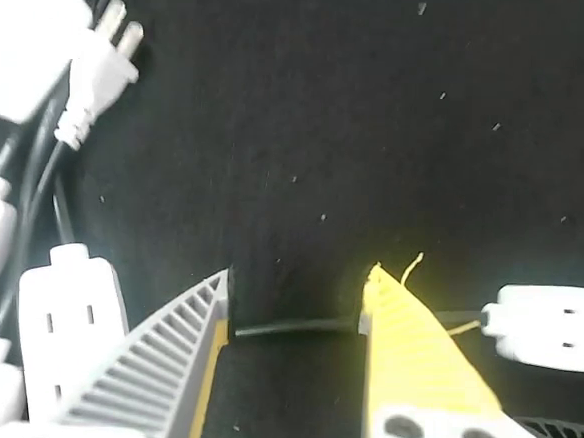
**how far pixel 308,88 from pixel 148,427
Use millimeters.**
147 millimetres

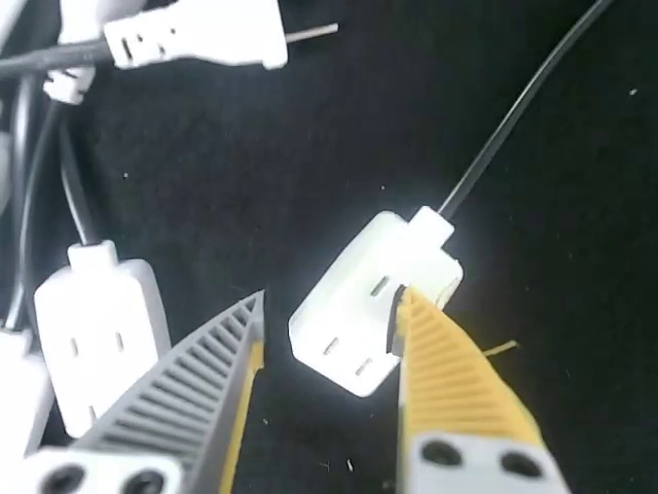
**how far pixel 161,27 from pixel 494,429
Use millimeters.**
105 millimetres

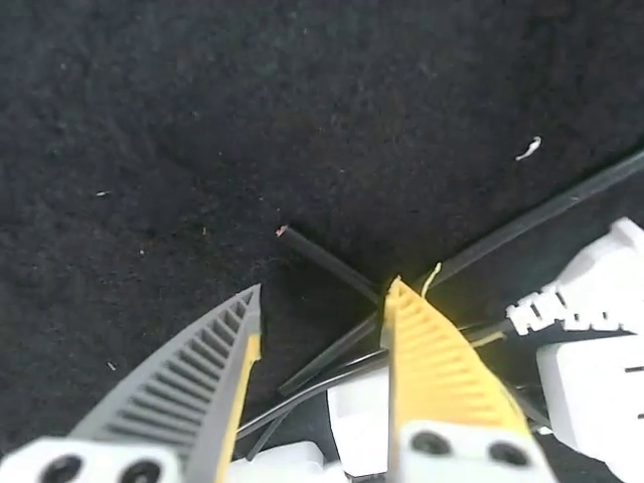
**how far pixel 600,123 from pixel 543,53
Use millimeters.**
22 millimetres

